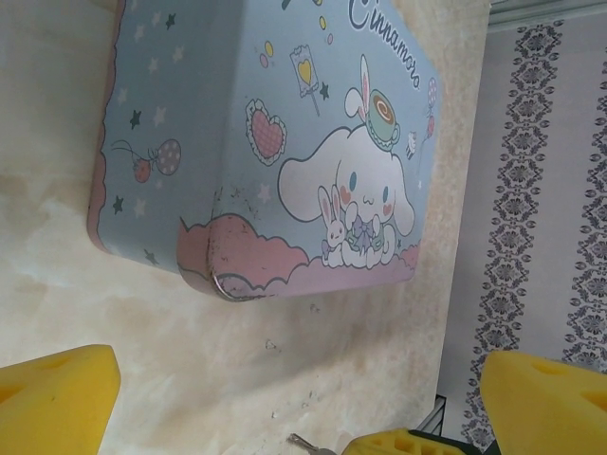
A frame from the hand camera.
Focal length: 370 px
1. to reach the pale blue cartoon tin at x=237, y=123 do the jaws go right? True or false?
False.
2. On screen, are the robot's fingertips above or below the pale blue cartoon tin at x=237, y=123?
Below.
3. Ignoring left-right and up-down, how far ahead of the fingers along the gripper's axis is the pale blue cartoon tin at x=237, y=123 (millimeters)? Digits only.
33
